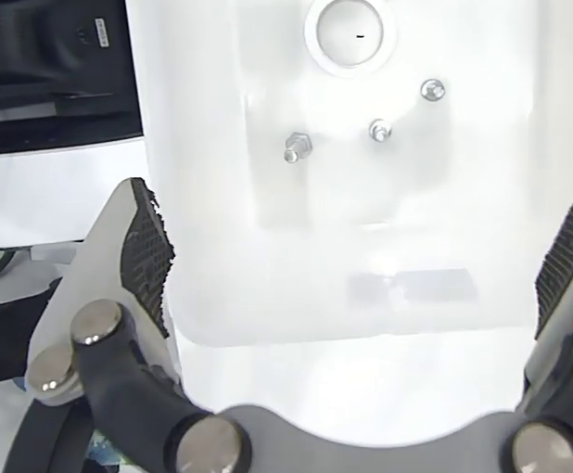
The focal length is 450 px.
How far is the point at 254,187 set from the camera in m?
0.273

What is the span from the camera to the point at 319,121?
0.252 meters

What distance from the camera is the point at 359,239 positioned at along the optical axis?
275 mm

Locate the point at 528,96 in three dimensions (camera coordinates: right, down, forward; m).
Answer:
(0.135, -0.078, 0.227)

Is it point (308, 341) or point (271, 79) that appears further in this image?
point (308, 341)

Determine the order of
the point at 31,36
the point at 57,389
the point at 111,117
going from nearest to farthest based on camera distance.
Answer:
the point at 57,389 < the point at 31,36 < the point at 111,117

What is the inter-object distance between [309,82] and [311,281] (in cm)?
12.2

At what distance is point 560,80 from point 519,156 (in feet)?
0.167

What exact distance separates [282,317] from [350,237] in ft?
0.225

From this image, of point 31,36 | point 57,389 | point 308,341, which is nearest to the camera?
point 57,389

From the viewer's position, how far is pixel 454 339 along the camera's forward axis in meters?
0.291

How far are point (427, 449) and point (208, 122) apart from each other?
0.758 feet

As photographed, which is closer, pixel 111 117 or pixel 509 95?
pixel 509 95

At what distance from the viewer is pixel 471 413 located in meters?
0.309

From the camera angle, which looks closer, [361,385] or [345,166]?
[345,166]

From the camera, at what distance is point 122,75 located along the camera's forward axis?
2.143 ft

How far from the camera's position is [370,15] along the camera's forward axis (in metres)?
0.224

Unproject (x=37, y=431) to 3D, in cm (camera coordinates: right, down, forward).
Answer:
(-4.1, 3.2, 8.9)

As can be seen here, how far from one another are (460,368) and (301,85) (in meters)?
0.210

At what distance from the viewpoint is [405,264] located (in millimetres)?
276

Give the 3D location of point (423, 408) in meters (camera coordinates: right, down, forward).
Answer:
(0.089, 0.117, 0.312)

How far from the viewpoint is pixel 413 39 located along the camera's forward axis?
22.6 centimetres
